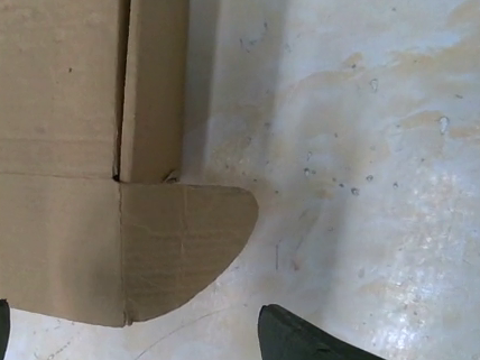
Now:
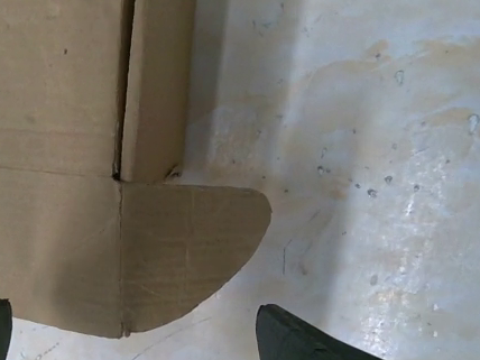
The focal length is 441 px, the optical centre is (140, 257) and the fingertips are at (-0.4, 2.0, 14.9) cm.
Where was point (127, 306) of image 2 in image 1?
[129, 297]
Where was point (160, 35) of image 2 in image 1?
[154, 53]
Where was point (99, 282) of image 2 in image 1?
[102, 274]
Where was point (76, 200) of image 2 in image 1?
[81, 200]
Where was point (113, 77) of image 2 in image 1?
[112, 91]
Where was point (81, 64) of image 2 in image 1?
[84, 81]
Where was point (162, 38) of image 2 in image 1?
[155, 56]
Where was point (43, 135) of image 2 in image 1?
[51, 143]
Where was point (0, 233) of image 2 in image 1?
[14, 233]
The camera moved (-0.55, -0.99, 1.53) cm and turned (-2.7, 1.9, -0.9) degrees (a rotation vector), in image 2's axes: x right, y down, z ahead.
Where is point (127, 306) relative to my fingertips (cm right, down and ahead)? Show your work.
In image 1: (129, 297)
Lens distortion: small
Without the rotation = (129, 297) rotated by (2.7, -1.9, 0.9) degrees = (114, 276)
Shift in y = 276 - 306 = -30 px
Pixels from centre = 276 - 257 = 19 px
Depth = (focal length * move down - pixels from centre * move ahead) / shift = (441 * (-0.99) - 19 * 1.53) / (-30) = (-436.59 - 29.07) / (-30) = -465.66 / (-30) = 15.5 cm
Right of the camera = (x - centre x) * depth / focal length = (127 - 140) * 15.5 / 441 = -0.5 cm
Down from the camera = (y - centre y) * depth / focal length = (306 - 257) * 15.5 / 441 = 1.7 cm
From the fingertips = (right, down, depth) - fingertips = (-0.5, 1.7, 15.5) - (-0.4, 2.0, 14.9) = (-0.1, -0.3, 0.6) cm
Between the fingers? maybe
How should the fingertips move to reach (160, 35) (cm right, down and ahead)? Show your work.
In image 1: (154, 53)
Lens distortion: small
Without the rotation = (154, 53) rotated by (2.7, -1.9, 0.9) degrees = (143, 27)
Shift in x = 143 - 160 = -17 px
Pixels from centre = 143 - 140 = 3 px
Depth = (focal length * move right - pixels from centre * move ahead) / shift = (441 * (-0.55) - 3 * 1.53) / (-17) = (-242.55 - 4.59) / (-17) = -247.14 / (-17) = 14.5 cm
Right of the camera = (x - centre x) * depth / focal length = (160 - 140) * 14.5 / 441 = 0.7 cm
Down from the camera = (y - centre y) * depth / focal length = (35 - 257) * 14.5 / 441 = -7.3 cm
From the fingertips = (right, down, depth) - fingertips = (0.7, -7.3, 14.5) - (-0.4, 2.0, 14.9) = (1.1, -9.3, -0.4) cm
Between the fingers? no
